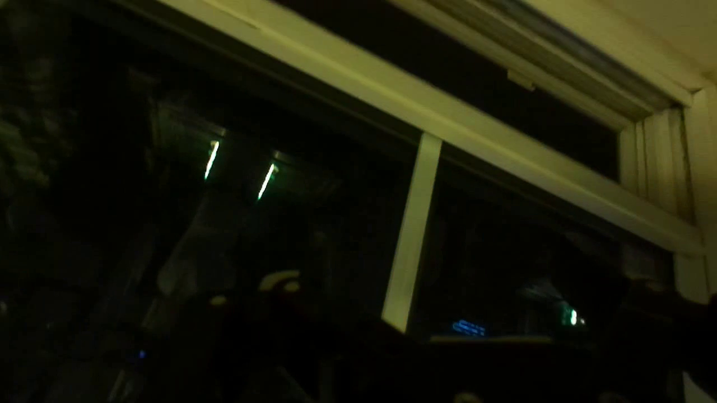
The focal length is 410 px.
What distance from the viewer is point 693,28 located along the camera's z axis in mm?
377

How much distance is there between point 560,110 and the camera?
0.444 metres

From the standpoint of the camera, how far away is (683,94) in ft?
1.428

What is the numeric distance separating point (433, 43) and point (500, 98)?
87 millimetres

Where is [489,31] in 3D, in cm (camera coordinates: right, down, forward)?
(12.6, -16.9, 40.3)

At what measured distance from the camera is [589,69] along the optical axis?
0.421 metres

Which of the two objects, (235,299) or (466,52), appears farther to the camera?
(466,52)

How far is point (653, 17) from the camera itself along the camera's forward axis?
0.377 m

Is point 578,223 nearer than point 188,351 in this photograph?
No

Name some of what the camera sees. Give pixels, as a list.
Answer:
- bottom rail (425,106)

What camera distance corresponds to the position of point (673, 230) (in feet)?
1.229

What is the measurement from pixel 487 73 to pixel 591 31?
99 mm

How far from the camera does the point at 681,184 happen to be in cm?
41.4

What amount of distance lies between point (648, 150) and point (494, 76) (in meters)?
0.193

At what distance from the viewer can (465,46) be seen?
16.35 inches

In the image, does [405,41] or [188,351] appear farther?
[405,41]

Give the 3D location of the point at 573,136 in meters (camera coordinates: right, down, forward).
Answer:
(0.228, -0.072, 0.440)

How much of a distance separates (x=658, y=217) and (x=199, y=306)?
0.415 m
